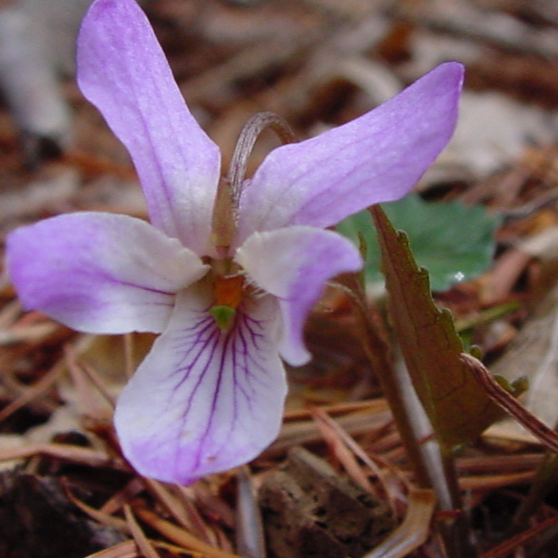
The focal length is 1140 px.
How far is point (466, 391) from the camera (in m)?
0.048
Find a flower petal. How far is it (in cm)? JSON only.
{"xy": [150, 119], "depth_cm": 4.9}
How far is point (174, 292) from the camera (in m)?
0.050
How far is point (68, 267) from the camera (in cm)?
4.5
